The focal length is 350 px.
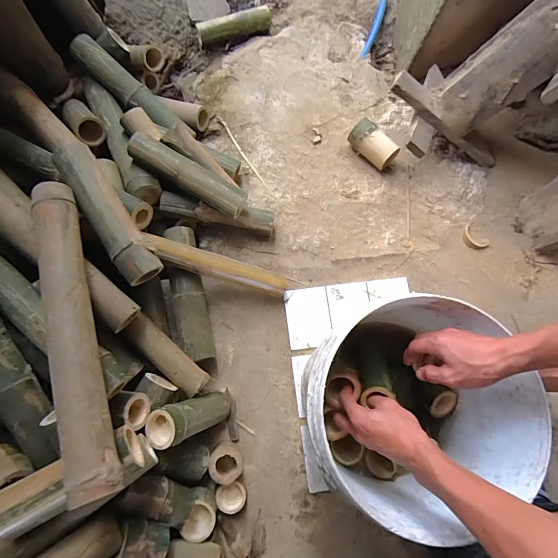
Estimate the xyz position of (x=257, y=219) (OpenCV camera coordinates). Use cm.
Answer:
(-5.2, -14.3, 82.7)

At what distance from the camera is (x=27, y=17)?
745 millimetres

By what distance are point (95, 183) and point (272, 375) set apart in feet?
1.701

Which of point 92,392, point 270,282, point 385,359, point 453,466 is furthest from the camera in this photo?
point 270,282

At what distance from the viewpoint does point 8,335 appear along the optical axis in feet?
1.755

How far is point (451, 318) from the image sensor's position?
524 mm

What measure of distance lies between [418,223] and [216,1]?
983 mm

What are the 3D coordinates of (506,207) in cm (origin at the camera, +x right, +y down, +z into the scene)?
(56.9, -17.9, 86.7)

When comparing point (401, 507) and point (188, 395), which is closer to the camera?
point (401, 507)

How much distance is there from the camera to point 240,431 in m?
0.726

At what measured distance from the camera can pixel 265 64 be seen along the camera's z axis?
1.051 m

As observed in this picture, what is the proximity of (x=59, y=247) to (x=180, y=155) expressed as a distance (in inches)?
14.05

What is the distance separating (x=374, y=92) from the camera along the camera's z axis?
3.330ft

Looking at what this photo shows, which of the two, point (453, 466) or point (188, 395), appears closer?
point (453, 466)

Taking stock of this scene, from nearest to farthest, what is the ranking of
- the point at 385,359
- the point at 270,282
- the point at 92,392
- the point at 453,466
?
the point at 453,466 < the point at 92,392 < the point at 385,359 < the point at 270,282

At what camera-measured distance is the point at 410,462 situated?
41.9 centimetres

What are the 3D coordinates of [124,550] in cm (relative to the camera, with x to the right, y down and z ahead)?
(-22.5, 39.7, 50.5)

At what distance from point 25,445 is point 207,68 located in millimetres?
1058

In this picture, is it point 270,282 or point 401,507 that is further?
point 270,282

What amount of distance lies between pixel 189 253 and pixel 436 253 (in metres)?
0.591

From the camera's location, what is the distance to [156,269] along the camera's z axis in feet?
2.034

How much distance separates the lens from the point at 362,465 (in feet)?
1.917

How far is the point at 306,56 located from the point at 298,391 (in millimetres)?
976
